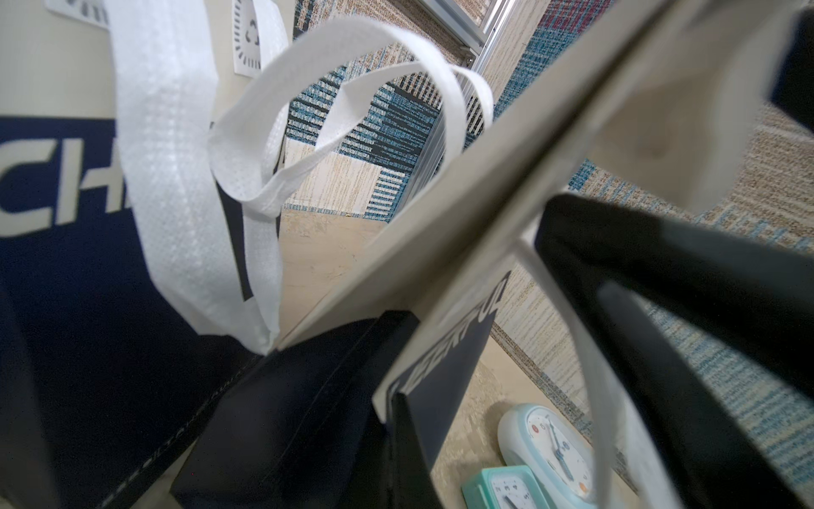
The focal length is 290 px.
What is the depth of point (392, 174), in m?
0.639
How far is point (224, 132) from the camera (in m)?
0.090
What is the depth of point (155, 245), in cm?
8.3
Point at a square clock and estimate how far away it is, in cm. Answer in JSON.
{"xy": [501, 489], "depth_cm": 23.0}
